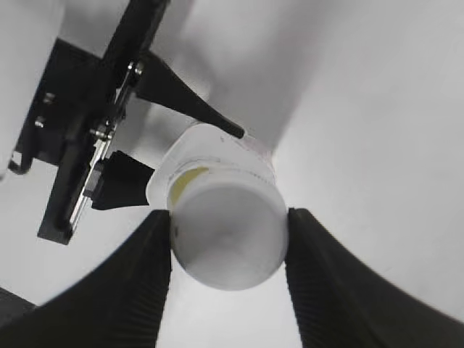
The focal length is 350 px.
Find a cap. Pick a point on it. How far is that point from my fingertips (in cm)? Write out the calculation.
Where the fingertips would meet: pixel (230, 235), depth ≈ 12.1 cm
Cap: pixel (228, 233), depth ≈ 11.8 cm
Forward = object depth - fingertip depth = 11.8 - 12.1 = -0.3 cm
Right of the fingertips ≈ 0.0 cm
Down from the fingertips ≈ -0.1 cm
Straight-line distance = √(forward² + right² + down²) = √((-0.3)² + 0.0² + (-0.1)²) = 0.3 cm
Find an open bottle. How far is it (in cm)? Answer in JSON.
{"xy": [217, 156], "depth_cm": 17.3}
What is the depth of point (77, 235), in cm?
31.2
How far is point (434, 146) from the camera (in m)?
0.263
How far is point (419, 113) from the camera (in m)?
0.259
